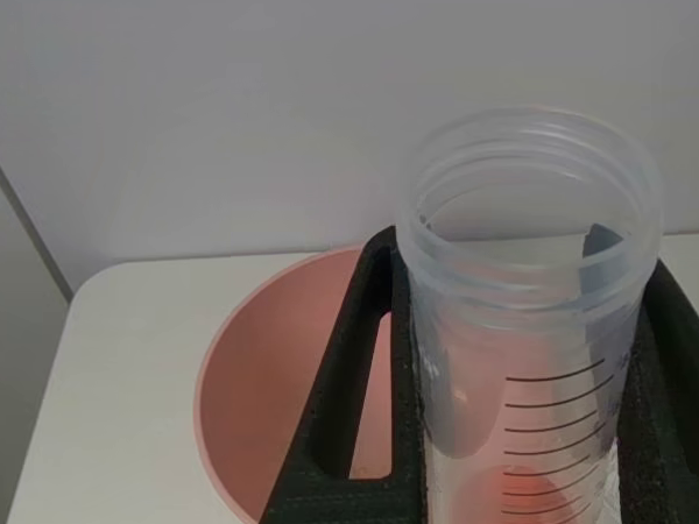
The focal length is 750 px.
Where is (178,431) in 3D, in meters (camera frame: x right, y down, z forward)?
(-0.084, 0.085, 0.390)

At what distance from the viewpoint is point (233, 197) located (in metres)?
0.420

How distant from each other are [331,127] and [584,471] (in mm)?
291

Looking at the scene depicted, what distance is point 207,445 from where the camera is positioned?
0.969 feet

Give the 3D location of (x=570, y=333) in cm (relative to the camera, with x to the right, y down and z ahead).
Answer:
(2.8, 0.9, 9.4)

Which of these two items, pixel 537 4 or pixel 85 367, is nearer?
pixel 537 4

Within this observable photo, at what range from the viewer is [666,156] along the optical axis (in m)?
0.396

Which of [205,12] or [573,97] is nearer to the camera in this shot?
[205,12]

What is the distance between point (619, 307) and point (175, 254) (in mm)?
388

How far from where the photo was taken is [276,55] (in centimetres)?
34.9

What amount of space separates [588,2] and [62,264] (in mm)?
328

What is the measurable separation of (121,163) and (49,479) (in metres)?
0.158

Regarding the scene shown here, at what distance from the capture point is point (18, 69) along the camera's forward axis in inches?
14.06

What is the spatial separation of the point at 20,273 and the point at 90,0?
202mm

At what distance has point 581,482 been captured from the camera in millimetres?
113

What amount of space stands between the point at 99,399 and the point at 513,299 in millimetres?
351

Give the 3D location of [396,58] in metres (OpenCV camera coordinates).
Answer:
(0.023, -0.094, 0.349)

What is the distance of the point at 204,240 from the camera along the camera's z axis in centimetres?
44.7

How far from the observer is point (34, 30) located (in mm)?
341

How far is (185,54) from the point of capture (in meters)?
0.349

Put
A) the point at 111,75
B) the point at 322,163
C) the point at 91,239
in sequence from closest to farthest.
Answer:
the point at 111,75
the point at 322,163
the point at 91,239

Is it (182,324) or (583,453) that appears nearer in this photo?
(583,453)

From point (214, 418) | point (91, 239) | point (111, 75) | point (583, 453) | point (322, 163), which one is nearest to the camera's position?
point (583, 453)
